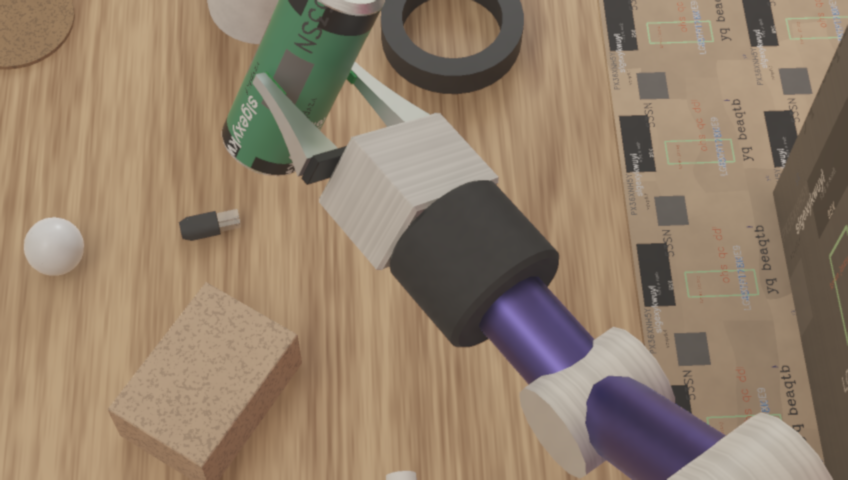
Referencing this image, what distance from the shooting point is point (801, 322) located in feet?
5.615

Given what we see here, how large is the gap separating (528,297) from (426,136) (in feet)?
0.365

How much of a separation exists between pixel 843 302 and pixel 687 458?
39.12 inches

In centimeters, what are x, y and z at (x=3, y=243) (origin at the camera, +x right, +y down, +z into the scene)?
(-29.5, 0.2, 99.9)

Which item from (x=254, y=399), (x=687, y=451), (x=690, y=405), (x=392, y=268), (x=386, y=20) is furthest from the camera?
(x=690, y=405)

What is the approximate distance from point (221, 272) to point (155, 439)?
150 millimetres

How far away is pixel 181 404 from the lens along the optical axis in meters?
0.892

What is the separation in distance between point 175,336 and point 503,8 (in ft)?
1.182

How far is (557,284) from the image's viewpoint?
989 millimetres

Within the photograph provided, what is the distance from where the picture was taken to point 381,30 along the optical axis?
3.516ft

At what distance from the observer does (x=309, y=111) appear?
2.650ft

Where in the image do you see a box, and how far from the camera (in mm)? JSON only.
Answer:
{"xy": [207, 385], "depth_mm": 899}

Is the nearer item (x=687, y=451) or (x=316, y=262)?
(x=687, y=451)

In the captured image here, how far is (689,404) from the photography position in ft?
5.494

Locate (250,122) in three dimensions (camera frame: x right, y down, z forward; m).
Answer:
(-0.100, -0.068, 0.818)

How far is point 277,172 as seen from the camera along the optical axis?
839 mm

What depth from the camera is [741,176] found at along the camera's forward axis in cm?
182.7

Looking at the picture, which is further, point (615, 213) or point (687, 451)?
point (615, 213)
